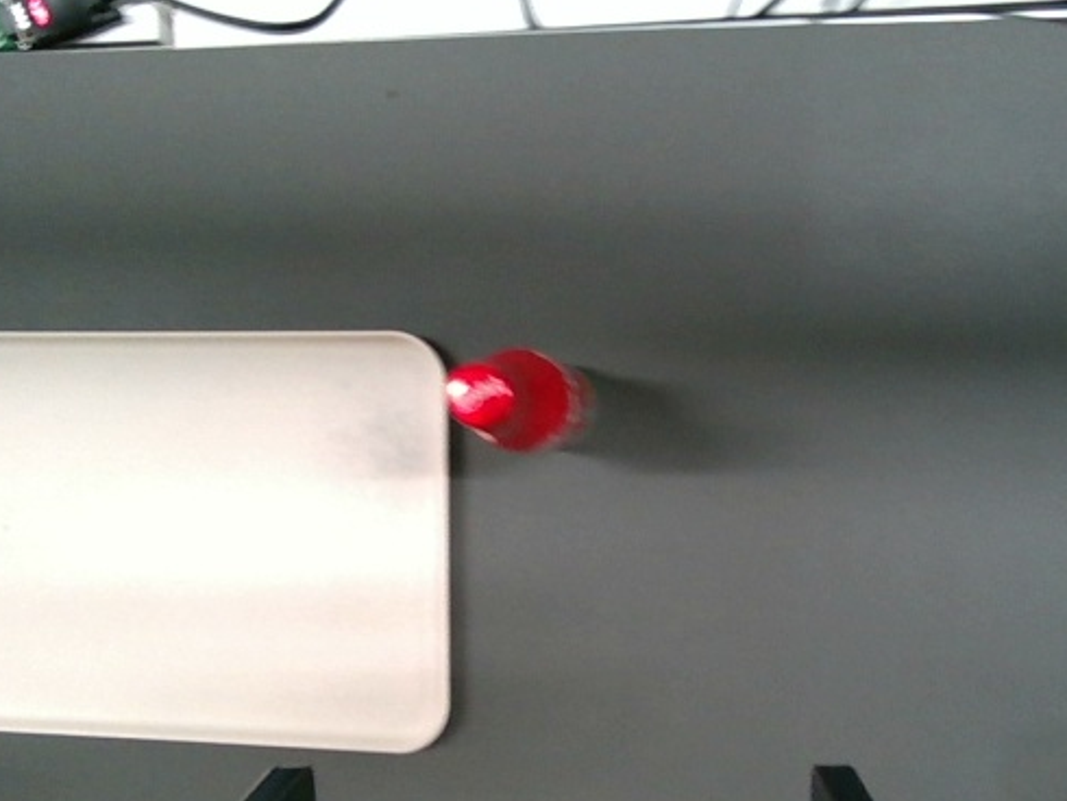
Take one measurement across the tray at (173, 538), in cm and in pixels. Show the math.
Actual size: about 27.0 cm
Opposite edges: (175, 334), (175, 741)
Apparent size = 741 - 334 = 407 px
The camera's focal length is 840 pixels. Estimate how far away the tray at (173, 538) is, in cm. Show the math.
Depth = focal length * actual size / apparent size = 840 * 27.0 / 407 = 55.7 cm
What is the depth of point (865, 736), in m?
0.52
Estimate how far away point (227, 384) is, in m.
0.54
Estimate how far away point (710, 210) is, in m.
0.50
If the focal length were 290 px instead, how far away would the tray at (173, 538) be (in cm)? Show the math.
Depth = focal length * actual size / apparent size = 290 * 27.0 / 407 = 19.2 cm
